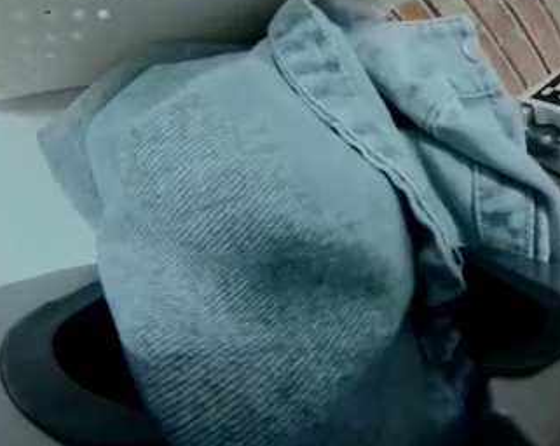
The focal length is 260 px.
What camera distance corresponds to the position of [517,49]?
0.988 ft

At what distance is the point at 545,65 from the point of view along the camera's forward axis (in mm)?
296

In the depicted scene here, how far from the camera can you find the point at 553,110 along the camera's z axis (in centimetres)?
11.4

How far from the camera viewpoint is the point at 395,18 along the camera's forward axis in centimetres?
35.3

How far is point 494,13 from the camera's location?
0.272m

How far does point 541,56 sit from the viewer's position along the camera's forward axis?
0.944 ft

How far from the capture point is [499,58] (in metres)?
0.330

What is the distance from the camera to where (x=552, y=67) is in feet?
0.957

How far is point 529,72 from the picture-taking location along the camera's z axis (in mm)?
321
